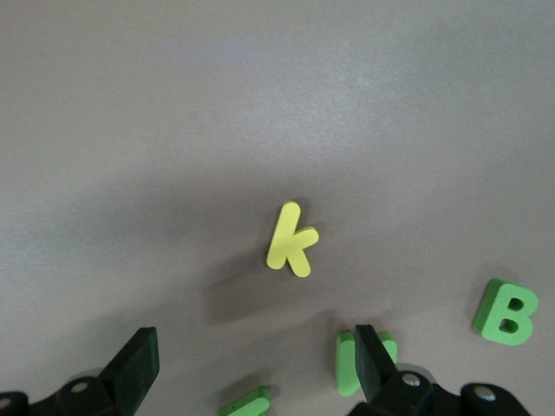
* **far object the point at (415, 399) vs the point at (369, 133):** point at (369, 133)
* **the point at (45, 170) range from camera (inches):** 6.3
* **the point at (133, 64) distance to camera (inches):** 6.1
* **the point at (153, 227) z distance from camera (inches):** 6.5
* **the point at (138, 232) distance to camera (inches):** 6.5
